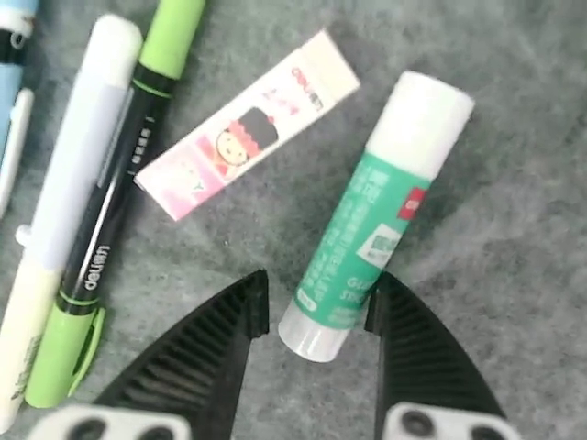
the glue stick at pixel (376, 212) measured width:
0.02 m
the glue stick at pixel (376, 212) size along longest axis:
0.08 m
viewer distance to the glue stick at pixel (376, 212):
0.11 m
